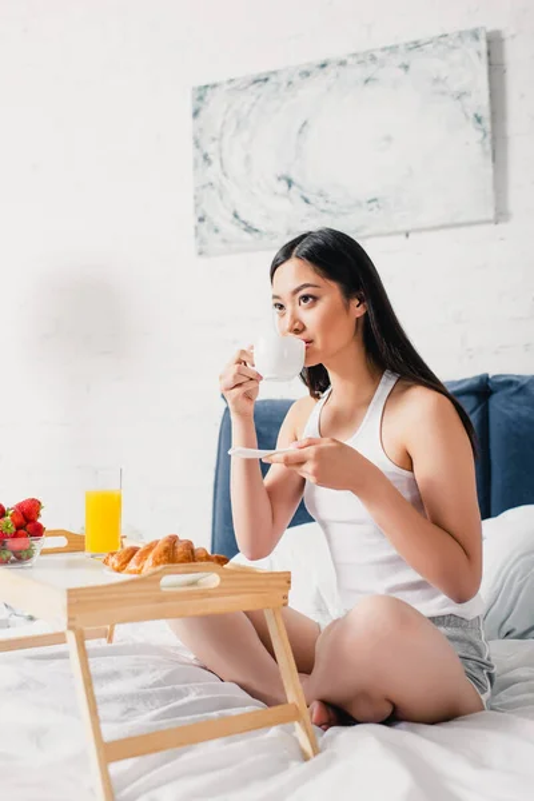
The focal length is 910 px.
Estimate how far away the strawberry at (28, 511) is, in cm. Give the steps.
Edge pixels: (14, 508), (42, 508)
True span ≈ 5.0 cm
Apparent span = 42 − 14 = 28 px
Depth = focal length × true span / apparent span = 910 × 5.0 / 28 = 162.5 cm
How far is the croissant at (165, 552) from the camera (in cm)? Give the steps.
Edge pixels: (109, 569), (225, 556)
True span ≈ 17.2 cm
Apparent span = √((225 − 109)² + (569 − 556)²) = 117 px
Depth = focal length × true span / apparent span = 910 × 17.2 / 117 = 133.8 cm
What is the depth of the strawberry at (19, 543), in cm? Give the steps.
Edge pixels: (3, 542), (31, 542)
True span ≈ 4.6 cm
Apparent span = 31 − 3 = 28 px
Depth = focal length × true span / apparent span = 910 × 4.6 / 28 = 149.5 cm
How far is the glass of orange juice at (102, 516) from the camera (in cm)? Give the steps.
Edge pixels: (102, 467), (102, 555)
True span ≈ 16.5 cm
Apparent span = 555 − 467 = 88 px
Depth = focal length × true span / apparent span = 910 × 16.5 / 88 = 170.6 cm
